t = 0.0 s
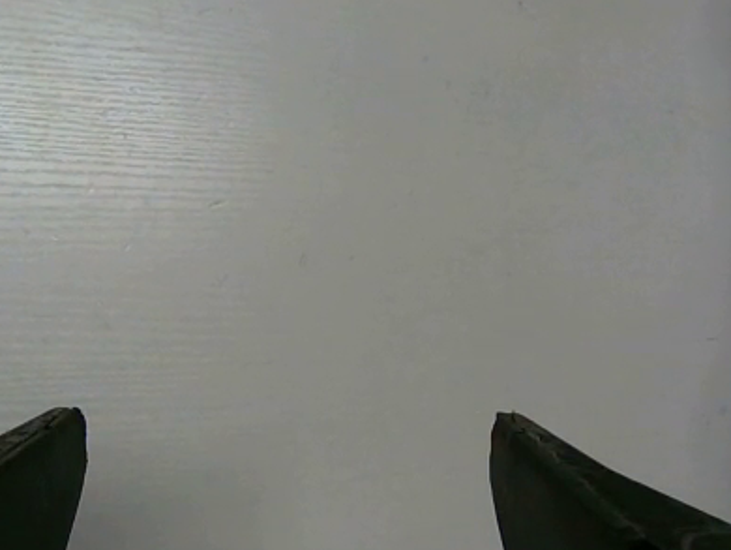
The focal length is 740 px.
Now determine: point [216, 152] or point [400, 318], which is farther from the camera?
Point [400, 318]
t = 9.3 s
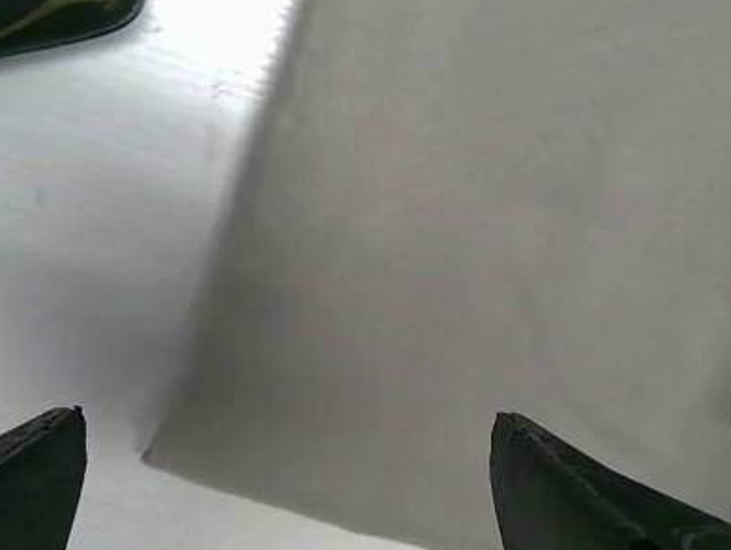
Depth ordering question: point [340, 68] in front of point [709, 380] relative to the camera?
Yep
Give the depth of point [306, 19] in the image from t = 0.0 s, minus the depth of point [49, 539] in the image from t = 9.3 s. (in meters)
0.225 m
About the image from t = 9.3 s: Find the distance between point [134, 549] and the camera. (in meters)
Roughly 0.309 m
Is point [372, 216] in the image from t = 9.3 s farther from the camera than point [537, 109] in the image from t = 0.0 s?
Nope
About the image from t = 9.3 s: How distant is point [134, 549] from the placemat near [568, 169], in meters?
Roughly 0.243 m
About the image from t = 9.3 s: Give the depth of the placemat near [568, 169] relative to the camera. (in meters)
Roughly 0.301 m
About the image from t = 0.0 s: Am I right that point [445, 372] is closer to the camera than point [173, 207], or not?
Nope
